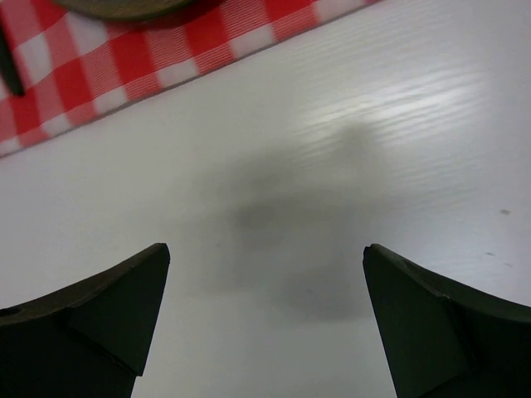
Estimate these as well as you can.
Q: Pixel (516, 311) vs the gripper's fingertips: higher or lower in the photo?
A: lower
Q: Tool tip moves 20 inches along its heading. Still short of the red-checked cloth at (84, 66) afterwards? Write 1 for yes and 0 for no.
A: 0
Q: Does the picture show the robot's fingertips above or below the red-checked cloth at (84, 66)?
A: below
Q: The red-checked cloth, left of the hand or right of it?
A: left
